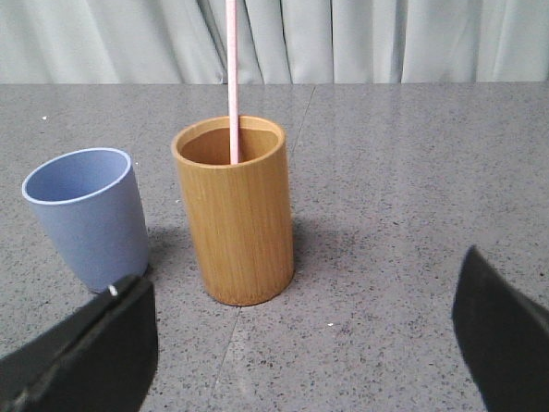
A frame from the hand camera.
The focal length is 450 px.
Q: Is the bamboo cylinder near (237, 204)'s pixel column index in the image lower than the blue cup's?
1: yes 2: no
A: 2
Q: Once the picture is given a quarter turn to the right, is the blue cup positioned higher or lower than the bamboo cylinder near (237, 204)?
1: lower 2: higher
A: 2
